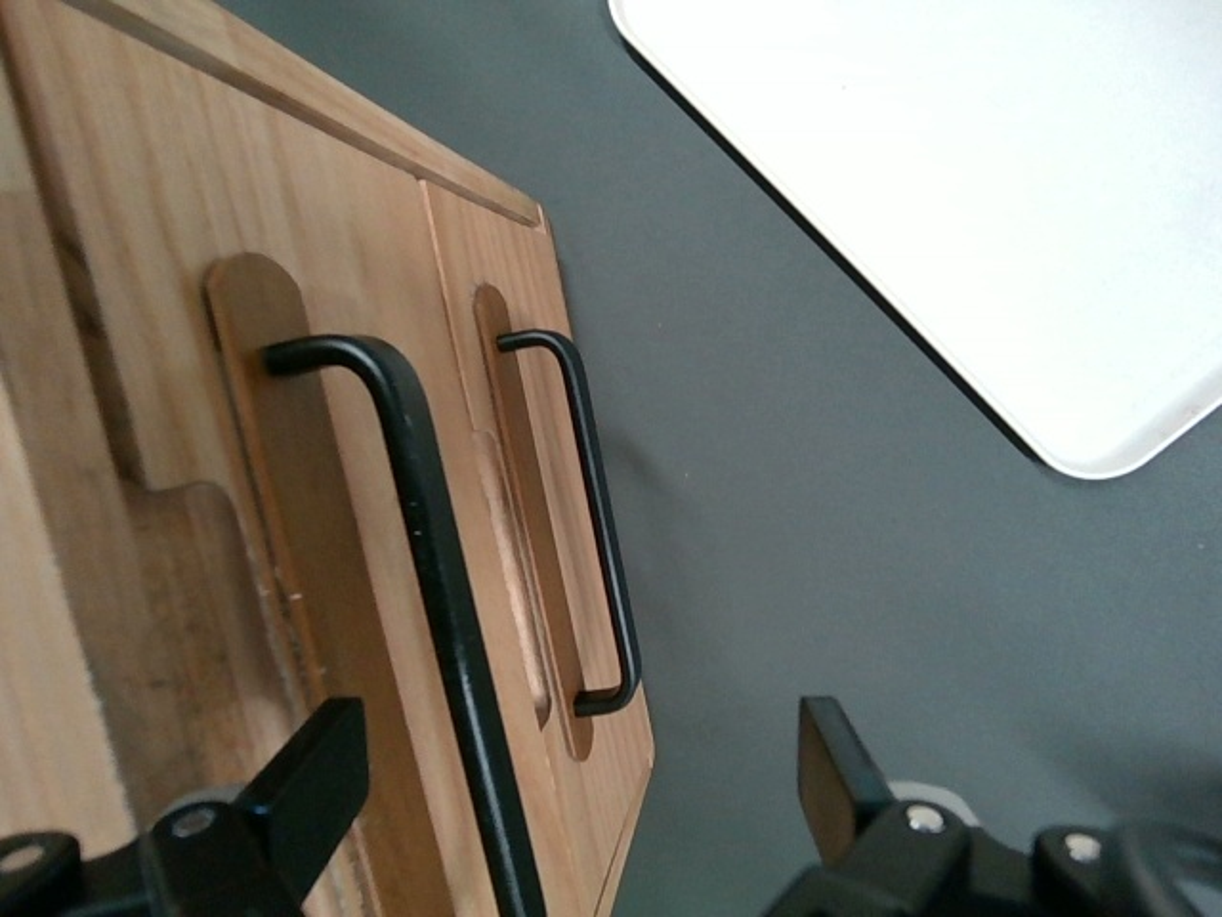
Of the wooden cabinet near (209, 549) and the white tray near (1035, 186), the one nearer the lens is the wooden cabinet.
